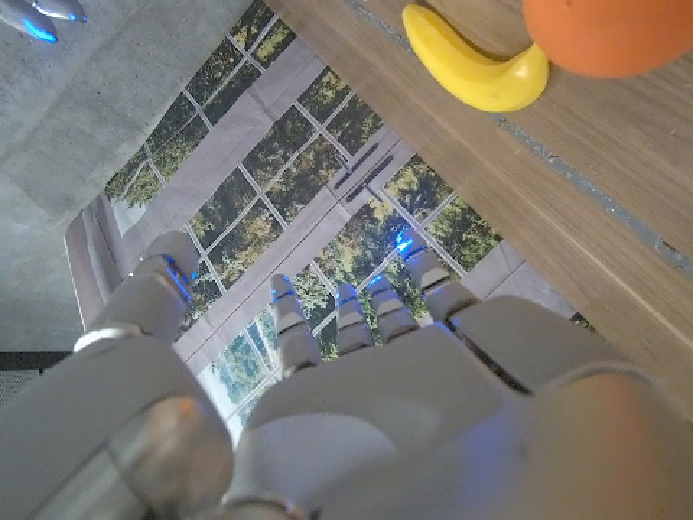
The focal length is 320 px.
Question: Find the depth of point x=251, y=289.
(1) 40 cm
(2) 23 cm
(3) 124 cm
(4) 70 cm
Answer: (4) 70 cm

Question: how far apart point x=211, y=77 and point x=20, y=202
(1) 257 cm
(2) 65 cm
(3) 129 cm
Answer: (2) 65 cm

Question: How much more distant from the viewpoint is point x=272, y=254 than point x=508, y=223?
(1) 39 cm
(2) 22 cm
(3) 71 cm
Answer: (2) 22 cm

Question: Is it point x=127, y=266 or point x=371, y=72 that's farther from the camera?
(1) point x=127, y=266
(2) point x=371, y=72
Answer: (1) point x=127, y=266

